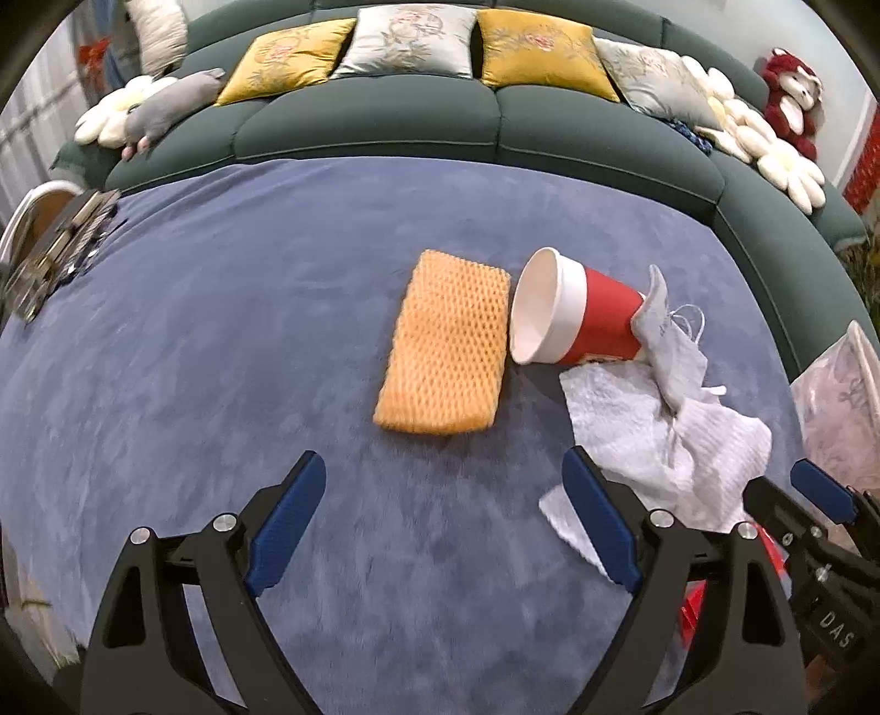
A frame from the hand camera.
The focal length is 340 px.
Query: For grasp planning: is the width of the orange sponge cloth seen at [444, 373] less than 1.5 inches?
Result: no
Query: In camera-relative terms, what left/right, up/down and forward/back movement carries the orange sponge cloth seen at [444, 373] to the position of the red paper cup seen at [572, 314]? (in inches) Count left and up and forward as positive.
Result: -2.6, +1.2, -0.9
